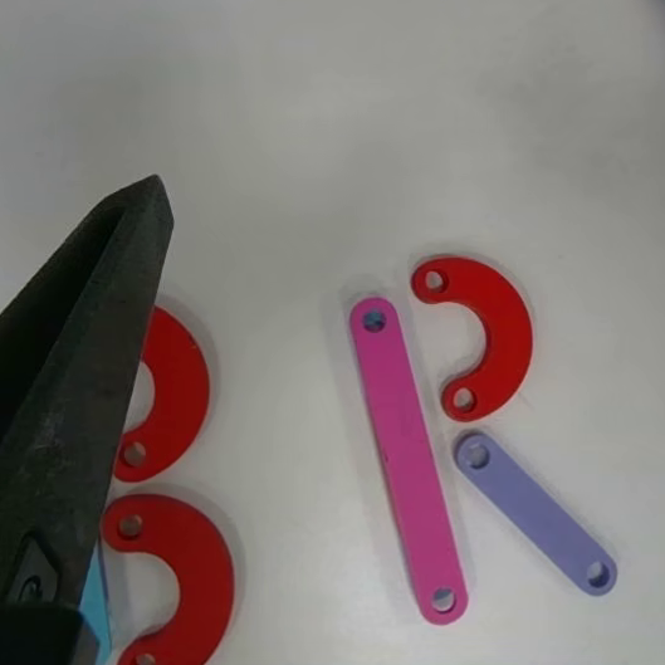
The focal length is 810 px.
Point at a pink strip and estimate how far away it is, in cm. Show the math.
Position in the image: (372, 319)
Edge pixels: (368, 299), (447, 622)
Size in pixels = sqrt((447 - 368)^2 + (622 - 299)^2) = 333 px
Real size: about 13.0 cm
Distance from the camera = focal length * real size / size in pixels = 810 * 13.0 / 333 = 31.6 cm
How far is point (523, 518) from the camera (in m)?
0.333
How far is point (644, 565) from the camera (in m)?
0.344
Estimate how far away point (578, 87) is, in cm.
37.2
